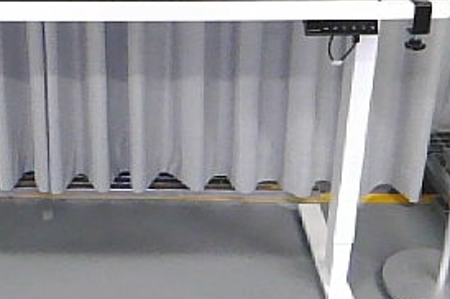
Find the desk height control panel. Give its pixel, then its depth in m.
(326, 25), 1.398 m
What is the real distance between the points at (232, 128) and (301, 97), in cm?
22.2
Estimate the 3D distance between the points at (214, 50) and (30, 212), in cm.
71.0
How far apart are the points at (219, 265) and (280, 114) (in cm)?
47.3
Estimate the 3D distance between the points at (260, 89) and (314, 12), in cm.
82.2
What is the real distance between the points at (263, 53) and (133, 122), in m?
0.408
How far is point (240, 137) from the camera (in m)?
2.266
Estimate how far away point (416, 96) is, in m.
2.214
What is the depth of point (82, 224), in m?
2.269
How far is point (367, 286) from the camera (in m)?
2.063
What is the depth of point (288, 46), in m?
2.202
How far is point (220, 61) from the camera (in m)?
2.246
